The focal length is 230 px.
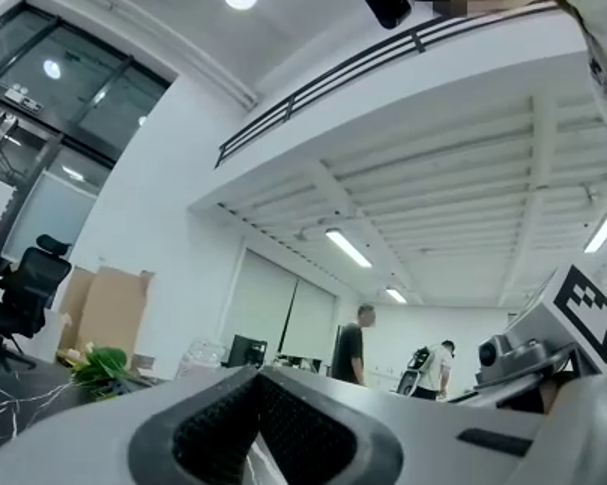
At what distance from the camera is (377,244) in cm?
335.1

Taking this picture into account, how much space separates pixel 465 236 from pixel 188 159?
13.521 ft

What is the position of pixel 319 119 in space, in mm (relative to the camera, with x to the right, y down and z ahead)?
(152, -991, 1744)

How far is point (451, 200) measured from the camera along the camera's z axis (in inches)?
93.38

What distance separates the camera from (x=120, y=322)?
6.637 feet

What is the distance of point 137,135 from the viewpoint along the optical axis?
8.246 ft

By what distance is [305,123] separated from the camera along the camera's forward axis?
185.1cm

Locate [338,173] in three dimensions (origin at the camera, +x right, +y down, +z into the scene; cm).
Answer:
(37.9, -72.2, 237.2)

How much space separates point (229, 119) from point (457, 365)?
279.31 inches

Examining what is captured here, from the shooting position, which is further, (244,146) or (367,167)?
(244,146)

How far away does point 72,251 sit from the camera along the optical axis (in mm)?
1777

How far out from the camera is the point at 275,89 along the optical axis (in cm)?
375.2

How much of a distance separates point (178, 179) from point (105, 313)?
2.10 m

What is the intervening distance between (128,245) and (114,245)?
17.3 cm

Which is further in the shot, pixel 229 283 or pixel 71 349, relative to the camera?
pixel 229 283

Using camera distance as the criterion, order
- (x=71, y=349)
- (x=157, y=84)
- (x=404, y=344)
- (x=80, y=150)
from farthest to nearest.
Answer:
(x=404, y=344) > (x=157, y=84) > (x=80, y=150) > (x=71, y=349)

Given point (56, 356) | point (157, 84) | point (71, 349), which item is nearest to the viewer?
point (56, 356)

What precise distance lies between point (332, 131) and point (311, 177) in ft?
2.14

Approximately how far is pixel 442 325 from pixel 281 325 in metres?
3.95

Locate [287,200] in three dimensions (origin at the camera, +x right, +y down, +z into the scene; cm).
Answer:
(-20.4, -57.0, 304.6)

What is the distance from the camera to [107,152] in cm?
231.2

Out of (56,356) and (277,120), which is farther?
(277,120)

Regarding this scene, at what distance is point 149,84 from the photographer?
2.94 m
